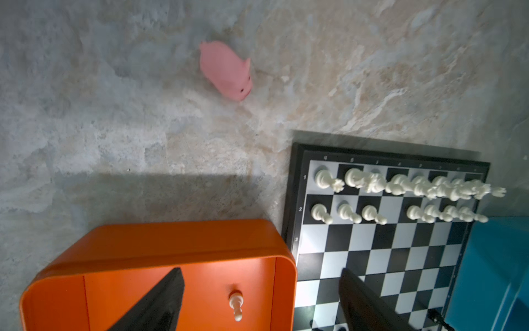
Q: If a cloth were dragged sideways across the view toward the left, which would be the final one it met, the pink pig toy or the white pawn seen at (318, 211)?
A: The pink pig toy.
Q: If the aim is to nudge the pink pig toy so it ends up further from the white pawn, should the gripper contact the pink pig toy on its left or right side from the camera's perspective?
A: Right.
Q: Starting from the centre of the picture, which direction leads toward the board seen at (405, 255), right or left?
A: Right.
